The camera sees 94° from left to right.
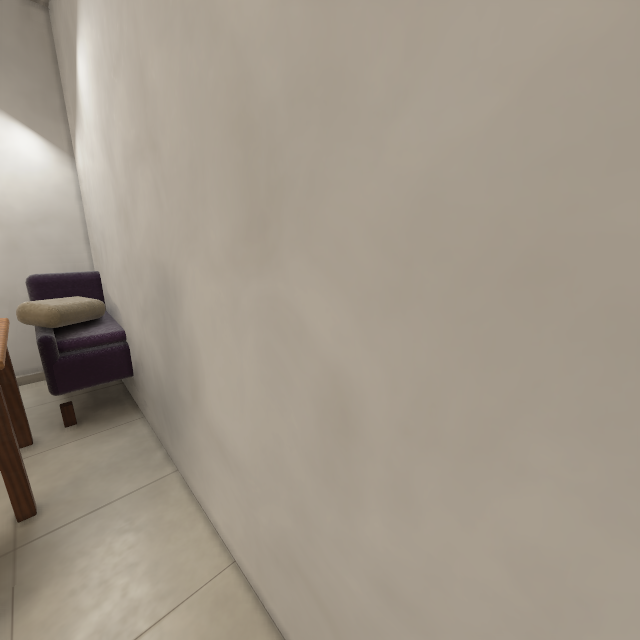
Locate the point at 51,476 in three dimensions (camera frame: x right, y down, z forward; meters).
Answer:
(-1.321, 0.770, 1.454)

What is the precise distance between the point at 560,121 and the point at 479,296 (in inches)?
6.77

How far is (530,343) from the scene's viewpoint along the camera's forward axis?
1.023 ft

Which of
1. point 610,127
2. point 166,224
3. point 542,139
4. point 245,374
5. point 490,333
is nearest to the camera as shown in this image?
point 610,127

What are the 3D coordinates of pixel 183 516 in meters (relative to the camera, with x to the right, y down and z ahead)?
(-0.591, 0.850, 1.279)

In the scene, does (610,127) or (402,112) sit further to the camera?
(402,112)

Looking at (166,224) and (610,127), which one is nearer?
(610,127)

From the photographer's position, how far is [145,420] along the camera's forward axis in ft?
6.237

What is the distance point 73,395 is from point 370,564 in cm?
246.6

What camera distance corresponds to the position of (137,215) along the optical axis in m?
1.279

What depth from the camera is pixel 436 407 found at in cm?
40.4

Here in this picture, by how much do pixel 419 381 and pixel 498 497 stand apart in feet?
0.533

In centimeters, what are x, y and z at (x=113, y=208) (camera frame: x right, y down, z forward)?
(-110.5, -59.7, 158.1)

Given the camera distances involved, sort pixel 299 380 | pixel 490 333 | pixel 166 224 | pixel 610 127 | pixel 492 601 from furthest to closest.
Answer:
1. pixel 166 224
2. pixel 299 380
3. pixel 492 601
4. pixel 490 333
5. pixel 610 127

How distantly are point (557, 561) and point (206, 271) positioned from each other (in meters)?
0.902

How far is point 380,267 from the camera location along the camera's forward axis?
43.0cm

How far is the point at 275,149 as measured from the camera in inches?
21.79

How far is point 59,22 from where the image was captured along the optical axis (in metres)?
1.775

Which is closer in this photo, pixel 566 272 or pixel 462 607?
pixel 566 272

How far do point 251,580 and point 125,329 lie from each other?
159.3 cm

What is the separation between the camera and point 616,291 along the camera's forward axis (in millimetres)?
259

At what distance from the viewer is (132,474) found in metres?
1.485

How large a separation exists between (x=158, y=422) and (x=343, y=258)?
1673mm
